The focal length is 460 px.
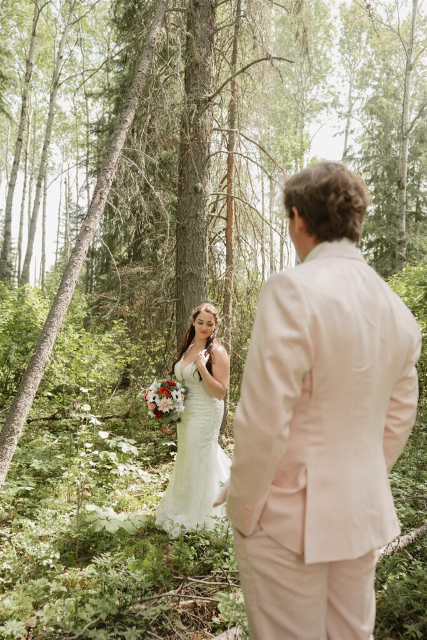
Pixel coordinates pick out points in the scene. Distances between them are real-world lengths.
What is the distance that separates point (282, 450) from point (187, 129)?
5228mm

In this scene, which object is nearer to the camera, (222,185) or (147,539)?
(147,539)

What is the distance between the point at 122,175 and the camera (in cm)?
519

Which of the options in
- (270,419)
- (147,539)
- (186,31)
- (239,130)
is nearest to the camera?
(270,419)

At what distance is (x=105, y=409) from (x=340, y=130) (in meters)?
17.5

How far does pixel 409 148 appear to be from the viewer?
671 inches

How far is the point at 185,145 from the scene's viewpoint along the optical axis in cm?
589

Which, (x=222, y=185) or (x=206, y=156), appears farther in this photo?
(x=222, y=185)

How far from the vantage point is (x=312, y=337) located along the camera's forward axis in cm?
133

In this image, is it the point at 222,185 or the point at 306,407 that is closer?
the point at 306,407

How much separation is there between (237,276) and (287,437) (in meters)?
5.46

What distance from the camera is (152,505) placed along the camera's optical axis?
483 cm

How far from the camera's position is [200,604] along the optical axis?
3.01 meters

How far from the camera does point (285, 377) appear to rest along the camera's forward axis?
129 cm

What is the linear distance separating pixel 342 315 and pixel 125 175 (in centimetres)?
469

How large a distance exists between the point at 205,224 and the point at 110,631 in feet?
14.8

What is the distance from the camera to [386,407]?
153cm

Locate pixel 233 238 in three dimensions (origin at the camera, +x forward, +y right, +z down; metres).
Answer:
(6.78, 0.30, -1.21)

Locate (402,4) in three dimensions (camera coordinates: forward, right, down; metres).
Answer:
(12.86, 5.32, -8.90)

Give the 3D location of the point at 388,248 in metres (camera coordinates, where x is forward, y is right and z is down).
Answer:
(16.44, 6.30, -2.58)

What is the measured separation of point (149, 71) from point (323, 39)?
1756 centimetres

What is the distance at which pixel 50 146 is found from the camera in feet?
79.5

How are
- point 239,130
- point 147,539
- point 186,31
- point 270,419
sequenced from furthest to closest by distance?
point 239,130, point 186,31, point 147,539, point 270,419
